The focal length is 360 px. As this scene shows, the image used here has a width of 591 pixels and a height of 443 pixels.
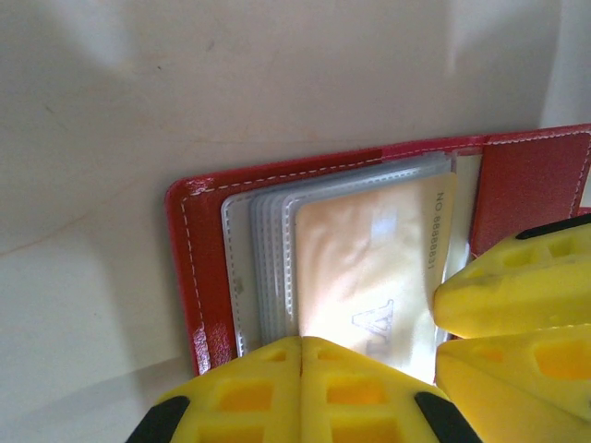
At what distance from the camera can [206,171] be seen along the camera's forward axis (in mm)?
78

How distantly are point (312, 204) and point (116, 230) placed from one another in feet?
0.133

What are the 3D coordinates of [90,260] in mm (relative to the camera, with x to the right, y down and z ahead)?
(-41, 8, 72)

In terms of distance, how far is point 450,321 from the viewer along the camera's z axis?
0.116 m

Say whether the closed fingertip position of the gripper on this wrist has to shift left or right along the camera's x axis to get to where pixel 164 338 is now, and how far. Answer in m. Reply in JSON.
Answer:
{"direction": "left", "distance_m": 0.033}

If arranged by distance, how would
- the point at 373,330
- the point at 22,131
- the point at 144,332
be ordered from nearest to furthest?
the point at 22,131 → the point at 144,332 → the point at 373,330

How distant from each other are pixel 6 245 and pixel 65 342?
0.024 meters

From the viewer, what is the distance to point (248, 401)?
73 mm

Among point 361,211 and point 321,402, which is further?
point 361,211

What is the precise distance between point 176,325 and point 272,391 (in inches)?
1.21

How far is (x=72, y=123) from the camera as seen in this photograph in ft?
0.209

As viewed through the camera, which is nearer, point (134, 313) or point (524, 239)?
point (134, 313)

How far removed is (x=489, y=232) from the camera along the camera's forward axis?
12.9 centimetres

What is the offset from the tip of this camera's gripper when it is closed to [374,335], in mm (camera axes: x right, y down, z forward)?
(21, -2, 10)

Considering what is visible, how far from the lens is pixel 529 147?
122 mm

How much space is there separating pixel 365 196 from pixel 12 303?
0.245 ft

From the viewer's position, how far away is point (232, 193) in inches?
3.12

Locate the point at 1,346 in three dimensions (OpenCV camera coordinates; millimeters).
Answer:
(-57, 24, 69)

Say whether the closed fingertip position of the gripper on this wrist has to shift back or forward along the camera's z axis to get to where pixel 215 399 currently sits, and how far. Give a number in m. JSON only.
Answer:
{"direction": "back", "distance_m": 0.028}

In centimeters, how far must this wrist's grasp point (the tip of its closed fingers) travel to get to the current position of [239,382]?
2.6

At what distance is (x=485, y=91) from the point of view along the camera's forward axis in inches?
4.51

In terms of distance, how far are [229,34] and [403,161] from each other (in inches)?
2.13

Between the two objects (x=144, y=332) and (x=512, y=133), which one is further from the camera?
(x=512, y=133)

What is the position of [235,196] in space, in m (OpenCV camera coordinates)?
(-0.013, -0.005, 0.079)

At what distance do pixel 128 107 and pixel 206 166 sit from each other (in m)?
0.019

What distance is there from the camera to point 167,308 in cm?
8.4

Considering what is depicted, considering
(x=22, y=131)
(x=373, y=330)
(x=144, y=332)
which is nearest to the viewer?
(x=22, y=131)
